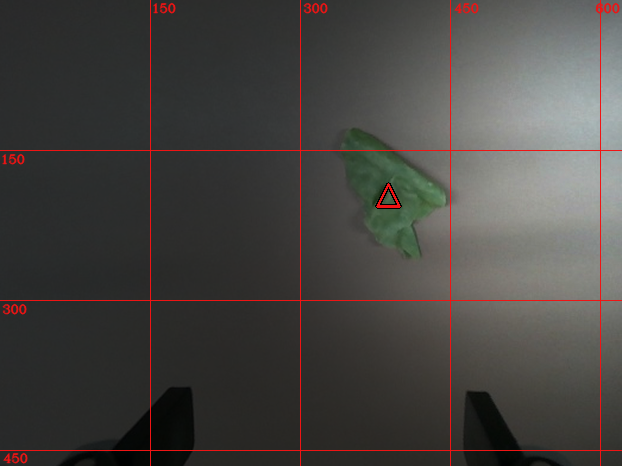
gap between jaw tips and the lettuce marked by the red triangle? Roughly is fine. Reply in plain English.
From the end effector fingertips to the lettuce marked by the red triangle it is 0.32 meters.
